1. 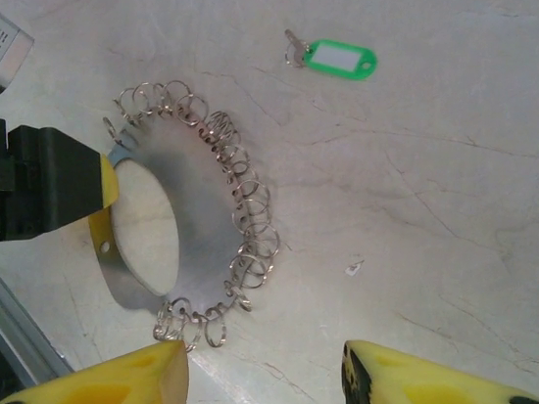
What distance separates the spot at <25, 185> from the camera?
7.9 in
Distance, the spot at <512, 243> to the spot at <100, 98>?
12.5 in
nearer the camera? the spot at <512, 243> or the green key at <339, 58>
The spot at <512, 243>
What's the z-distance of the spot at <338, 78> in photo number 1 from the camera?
9.8 in
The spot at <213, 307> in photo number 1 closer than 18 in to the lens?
Yes
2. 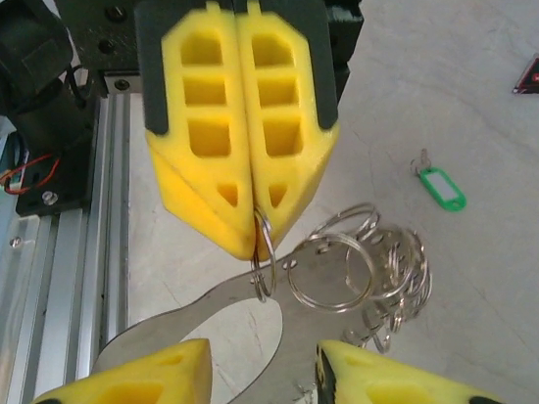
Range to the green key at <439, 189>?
13.0 in
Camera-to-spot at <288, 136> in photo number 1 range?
9.8 in
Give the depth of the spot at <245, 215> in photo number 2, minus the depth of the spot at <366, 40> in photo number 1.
-6.1 in
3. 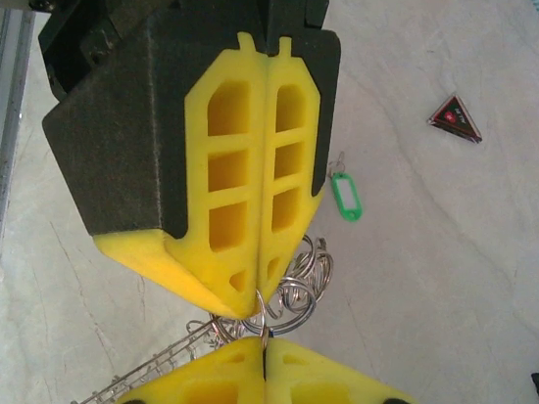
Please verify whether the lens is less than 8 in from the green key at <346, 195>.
No
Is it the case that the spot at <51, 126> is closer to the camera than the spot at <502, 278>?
Yes
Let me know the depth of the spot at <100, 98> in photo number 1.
12.9 in
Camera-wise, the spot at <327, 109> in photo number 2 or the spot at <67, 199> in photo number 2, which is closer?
The spot at <327, 109> in photo number 2
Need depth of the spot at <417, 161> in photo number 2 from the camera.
14.0 in
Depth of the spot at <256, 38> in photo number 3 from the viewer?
2.9 in
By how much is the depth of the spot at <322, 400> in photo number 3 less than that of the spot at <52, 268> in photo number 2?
9.8 in
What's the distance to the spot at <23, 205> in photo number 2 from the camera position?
14.0 in
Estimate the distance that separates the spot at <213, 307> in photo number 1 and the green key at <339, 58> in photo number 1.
7.0 in
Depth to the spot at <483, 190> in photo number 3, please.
16.6 in
